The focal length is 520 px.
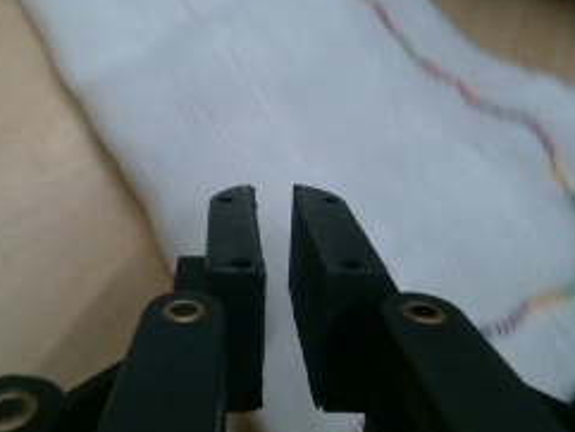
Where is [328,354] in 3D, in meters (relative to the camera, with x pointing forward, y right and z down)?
(0.076, 0.006, 0.020)

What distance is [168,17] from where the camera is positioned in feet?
0.494

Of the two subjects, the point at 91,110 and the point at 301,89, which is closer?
the point at 91,110

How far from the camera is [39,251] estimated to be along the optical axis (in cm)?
11.3

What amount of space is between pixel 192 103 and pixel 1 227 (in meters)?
0.056

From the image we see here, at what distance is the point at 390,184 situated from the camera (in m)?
0.149

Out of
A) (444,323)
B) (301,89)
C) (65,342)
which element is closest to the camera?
(444,323)

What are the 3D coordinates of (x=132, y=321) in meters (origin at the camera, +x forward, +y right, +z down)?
(0.117, -0.036, 0.024)

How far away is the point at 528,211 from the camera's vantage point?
0.161m

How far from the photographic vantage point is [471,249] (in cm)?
14.6

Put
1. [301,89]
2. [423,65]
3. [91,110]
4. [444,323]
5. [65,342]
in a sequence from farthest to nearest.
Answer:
1. [423,65]
2. [301,89]
3. [91,110]
4. [65,342]
5. [444,323]

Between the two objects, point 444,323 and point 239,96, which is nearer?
point 444,323

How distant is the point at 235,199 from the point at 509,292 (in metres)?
0.086

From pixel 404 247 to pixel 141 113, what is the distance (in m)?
0.076

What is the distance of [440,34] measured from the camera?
19.7 centimetres

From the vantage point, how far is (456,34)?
0.202 metres

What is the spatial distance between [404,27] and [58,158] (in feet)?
0.431

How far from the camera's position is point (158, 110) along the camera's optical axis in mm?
129

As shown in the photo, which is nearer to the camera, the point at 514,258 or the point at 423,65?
the point at 514,258

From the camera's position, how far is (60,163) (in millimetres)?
125

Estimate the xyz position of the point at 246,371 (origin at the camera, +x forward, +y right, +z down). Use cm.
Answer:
(7.8, -0.6, 2.3)

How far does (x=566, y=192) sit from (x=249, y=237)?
13.3 cm

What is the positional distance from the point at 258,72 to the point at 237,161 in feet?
0.122
